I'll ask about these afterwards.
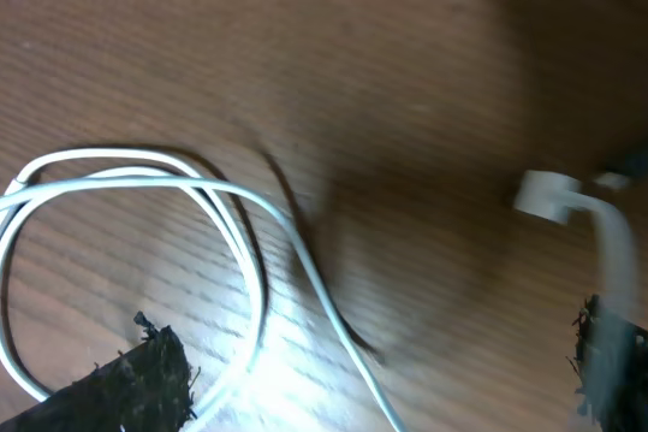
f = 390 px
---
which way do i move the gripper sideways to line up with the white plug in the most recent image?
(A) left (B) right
(B)
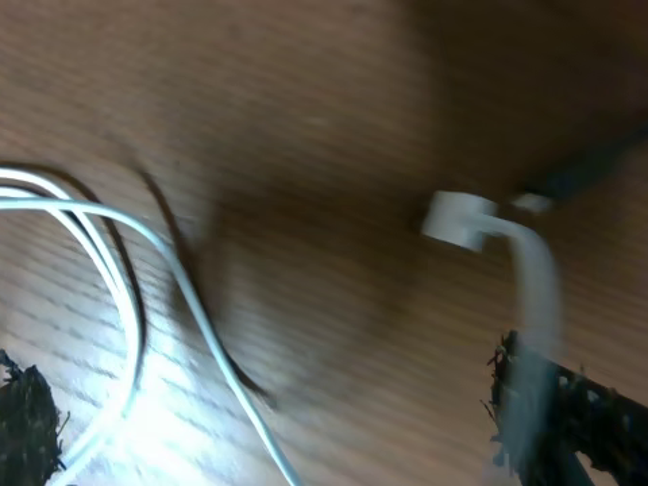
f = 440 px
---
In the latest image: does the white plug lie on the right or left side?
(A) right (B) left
(A)
